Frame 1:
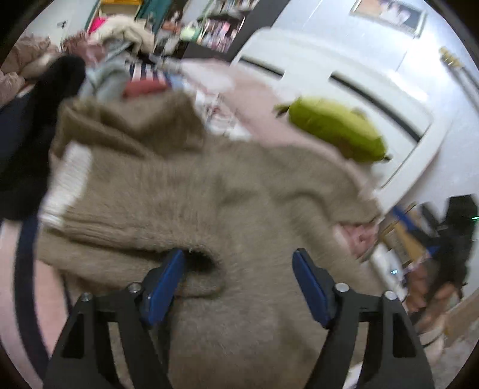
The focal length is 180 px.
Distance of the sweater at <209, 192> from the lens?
23.2 cm.
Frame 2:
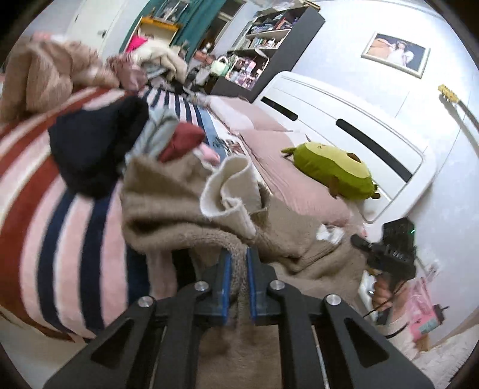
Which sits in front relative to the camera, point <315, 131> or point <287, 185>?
Point <287, 185>.
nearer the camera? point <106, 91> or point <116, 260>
Point <116, 260>.
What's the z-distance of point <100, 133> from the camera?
24.6 cm.
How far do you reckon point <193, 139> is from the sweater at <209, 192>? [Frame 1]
15.3 cm.
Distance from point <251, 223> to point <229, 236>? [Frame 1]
5.3 cm.
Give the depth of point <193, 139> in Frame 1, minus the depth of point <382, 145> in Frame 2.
-32.3 cm.
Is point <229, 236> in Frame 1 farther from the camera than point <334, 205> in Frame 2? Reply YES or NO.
NO.
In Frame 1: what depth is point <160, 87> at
24.0 cm.
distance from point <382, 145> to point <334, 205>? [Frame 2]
47.3 cm.
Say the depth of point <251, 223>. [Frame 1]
25.6 cm.
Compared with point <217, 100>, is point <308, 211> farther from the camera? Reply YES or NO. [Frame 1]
NO.
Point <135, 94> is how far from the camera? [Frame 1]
21.2 cm.
